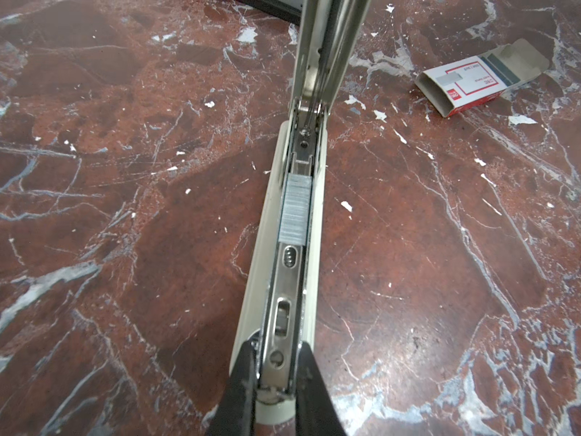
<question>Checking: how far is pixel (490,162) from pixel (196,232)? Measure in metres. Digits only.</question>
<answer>0.218</answer>
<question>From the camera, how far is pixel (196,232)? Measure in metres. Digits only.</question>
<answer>0.133</answer>
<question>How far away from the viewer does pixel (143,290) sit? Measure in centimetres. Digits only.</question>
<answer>11.7</answer>
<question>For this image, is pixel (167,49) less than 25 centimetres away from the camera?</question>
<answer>yes</answer>
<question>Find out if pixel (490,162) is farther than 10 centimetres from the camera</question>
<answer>yes</answer>
